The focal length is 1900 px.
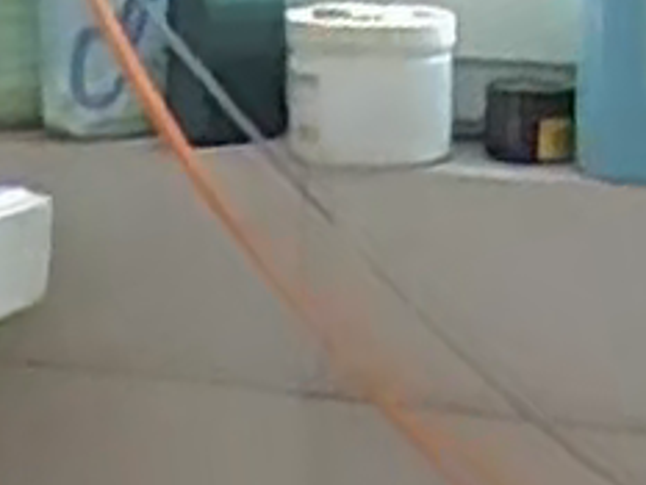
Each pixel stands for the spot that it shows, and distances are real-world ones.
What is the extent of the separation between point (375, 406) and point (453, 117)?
15.8cm

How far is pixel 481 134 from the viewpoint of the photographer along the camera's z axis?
994mm

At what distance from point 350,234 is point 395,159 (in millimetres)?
44

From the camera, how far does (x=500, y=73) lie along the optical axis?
98.9cm

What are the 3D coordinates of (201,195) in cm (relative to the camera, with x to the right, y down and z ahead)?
(-6.0, -2.4, 97.2)

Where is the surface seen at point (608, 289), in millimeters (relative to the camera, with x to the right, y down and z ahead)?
(139, 23, 923)

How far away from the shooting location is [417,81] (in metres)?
0.962

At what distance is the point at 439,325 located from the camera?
931mm

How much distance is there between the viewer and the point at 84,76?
1.018 metres

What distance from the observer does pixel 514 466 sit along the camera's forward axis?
94.1cm

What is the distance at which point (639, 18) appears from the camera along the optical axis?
0.907 metres

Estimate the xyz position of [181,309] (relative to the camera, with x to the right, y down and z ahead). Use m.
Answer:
(-0.073, 0.035, 1.015)

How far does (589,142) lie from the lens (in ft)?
3.084

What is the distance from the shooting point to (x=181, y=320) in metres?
1.017
